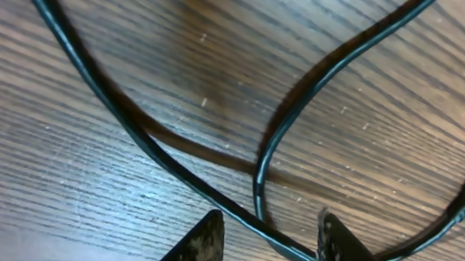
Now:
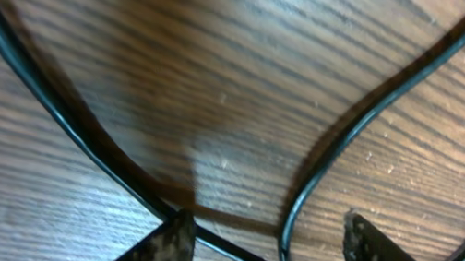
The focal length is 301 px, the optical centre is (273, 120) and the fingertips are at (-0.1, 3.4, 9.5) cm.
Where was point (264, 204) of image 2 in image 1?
[241, 148]
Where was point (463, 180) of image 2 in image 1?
[440, 145]
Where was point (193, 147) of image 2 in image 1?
[173, 82]
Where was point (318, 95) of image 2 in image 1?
[293, 42]
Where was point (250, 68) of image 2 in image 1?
[229, 11]
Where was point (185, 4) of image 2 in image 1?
out of view
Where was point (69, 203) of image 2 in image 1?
[65, 127]
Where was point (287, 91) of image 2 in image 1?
[264, 37]
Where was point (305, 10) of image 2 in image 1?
out of view
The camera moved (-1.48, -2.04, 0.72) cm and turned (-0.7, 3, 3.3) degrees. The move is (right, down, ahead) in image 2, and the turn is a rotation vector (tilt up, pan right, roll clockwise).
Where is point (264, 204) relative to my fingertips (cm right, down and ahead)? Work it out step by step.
In image 1: (241, 148)
Lens distortion: small
Without the rotation = (241, 148) rotated by (0.7, -3, -3.3) degrees = (227, 147)
Shift in y = 147 - 204 = -57 px
Pixels from centre = 147 - 120 = 27 px
Depth = (focal length * move down - pixels from centre * move ahead) / shift = (301 * (-2.04) - 27 * 0.72) / (-57) = (-614.04 - 19.44) / (-57) = -633.48 / (-57) = 11.1 cm
Right of the camera = (x - centre x) * depth / focal length = (264 - 273) * 11.1 / 301 = -0.3 cm
Down from the camera = (y - centre y) * depth / focal length = (204 - 120) * 11.1 / 301 = 3.1 cm
Offset = (right, down, depth) - fingertips = (-0.3, 3.1, 11.1) - (-0.1, 3.4, 9.5) = (-0.2, -0.3, 1.6) cm
Would closing now pinch that exact spot? no
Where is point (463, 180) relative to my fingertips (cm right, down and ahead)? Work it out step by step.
In image 1: (440, 145)
Lens distortion: small
Without the rotation = (440, 145) rotated by (0.7, -3, -3.3) degrees = (421, 132)
Shift in y = 132 - 180 = -48 px
Pixels from centre = 132 - 120 = 12 px
Depth = (focal length * move down - pixels from centre * move ahead) / shift = (301 * (-2.04) - 12 * 0.72) / (-48) = (-614.04 - 8.64) / (-48) = -622.68 / (-48) = 13.0 cm
Right of the camera = (x - centre x) * depth / focal length = (463 - 273) * 13.0 / 301 = 8.2 cm
Down from the camera = (y - centre y) * depth / focal length = (180 - 120) * 13.0 / 301 = 2.6 cm
Offset = (right, down, depth) - fingertips = (8.2, 2.6, 13.0) - (-0.1, 3.4, 9.5) = (8.3, -0.8, 3.5) cm
Would closing now pinch that exact spot? no
